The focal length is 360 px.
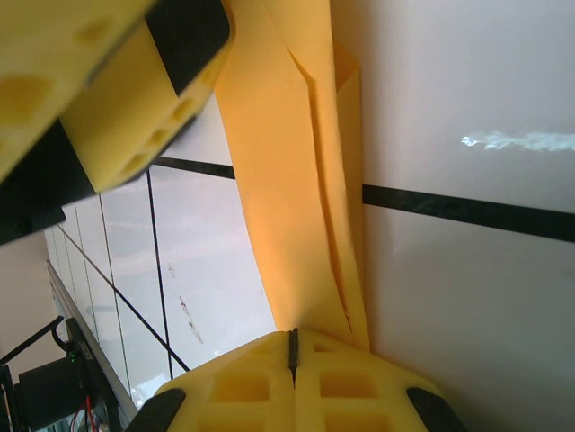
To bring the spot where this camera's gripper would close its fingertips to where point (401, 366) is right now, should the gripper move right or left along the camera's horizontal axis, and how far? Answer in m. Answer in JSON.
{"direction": "right", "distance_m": 0.022}

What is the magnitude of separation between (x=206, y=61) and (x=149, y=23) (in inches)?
0.67

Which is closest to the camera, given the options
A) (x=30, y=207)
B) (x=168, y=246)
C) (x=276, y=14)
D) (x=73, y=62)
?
(x=73, y=62)

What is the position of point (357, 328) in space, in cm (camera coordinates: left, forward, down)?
(-1.5, 7.8, 2.4)

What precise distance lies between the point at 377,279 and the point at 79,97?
9.1cm

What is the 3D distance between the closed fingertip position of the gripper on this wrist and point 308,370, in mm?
25

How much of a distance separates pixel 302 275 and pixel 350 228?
20mm

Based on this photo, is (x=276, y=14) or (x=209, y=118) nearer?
(x=276, y=14)

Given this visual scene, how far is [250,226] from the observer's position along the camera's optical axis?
0.097 meters

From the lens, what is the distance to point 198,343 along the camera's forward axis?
157 mm

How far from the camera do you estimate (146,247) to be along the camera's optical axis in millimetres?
187

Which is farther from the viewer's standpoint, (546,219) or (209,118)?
(209,118)

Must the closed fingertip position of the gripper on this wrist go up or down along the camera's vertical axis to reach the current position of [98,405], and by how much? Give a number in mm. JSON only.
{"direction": "down", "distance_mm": 164}

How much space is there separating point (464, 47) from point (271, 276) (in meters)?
0.066

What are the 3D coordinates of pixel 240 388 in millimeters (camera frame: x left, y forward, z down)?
(9, 71, 34)

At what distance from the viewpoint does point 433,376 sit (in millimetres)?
69

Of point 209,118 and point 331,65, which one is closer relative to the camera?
point 331,65

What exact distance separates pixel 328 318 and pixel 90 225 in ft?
0.877

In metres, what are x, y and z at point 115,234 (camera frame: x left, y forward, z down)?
(0.113, 0.233, 0.010)

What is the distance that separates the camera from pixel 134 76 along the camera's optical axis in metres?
0.092

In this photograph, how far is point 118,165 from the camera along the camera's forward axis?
0.334ft

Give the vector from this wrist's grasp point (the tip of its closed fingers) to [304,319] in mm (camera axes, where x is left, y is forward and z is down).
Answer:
(-2, -3, -9)

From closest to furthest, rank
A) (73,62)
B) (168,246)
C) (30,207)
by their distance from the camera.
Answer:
(73,62) < (30,207) < (168,246)

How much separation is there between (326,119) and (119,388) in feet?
1.142

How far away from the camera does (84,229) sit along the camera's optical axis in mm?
315

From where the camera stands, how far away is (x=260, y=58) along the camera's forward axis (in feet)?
0.256

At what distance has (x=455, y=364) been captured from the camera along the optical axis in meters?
0.065
